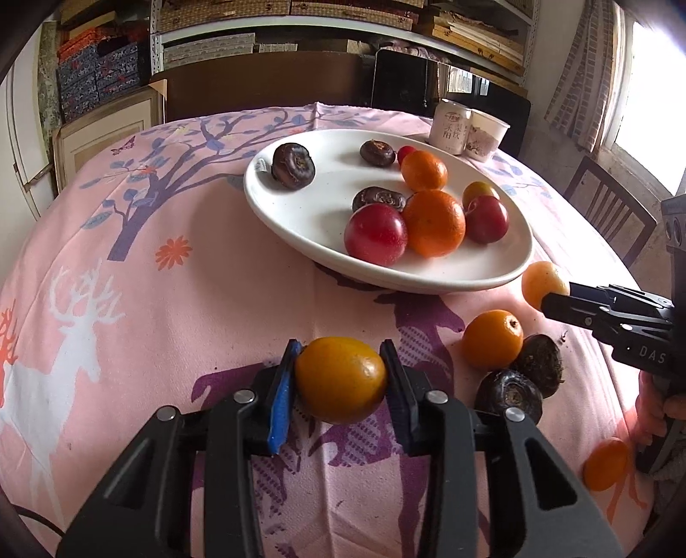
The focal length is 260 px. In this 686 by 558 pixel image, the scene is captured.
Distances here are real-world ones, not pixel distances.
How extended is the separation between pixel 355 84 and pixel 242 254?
108.8 centimetres

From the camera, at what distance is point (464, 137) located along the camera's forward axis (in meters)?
0.355

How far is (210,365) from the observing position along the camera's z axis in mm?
122

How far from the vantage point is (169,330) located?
130 mm

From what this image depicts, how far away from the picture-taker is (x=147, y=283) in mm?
148

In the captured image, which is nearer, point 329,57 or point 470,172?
point 470,172

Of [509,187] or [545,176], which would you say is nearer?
[509,187]

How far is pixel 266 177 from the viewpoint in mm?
209

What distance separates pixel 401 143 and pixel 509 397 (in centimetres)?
29.9

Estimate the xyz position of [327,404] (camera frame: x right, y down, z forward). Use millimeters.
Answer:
(-4, 44, 88)

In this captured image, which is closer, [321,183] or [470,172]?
[321,183]

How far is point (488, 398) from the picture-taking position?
0.108 meters

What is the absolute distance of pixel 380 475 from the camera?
96mm

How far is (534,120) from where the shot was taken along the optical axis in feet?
3.232

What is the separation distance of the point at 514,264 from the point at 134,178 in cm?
41.7

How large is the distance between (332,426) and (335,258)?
8.1 cm

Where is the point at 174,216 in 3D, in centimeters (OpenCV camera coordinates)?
(-14.7, -5.9, 19.7)
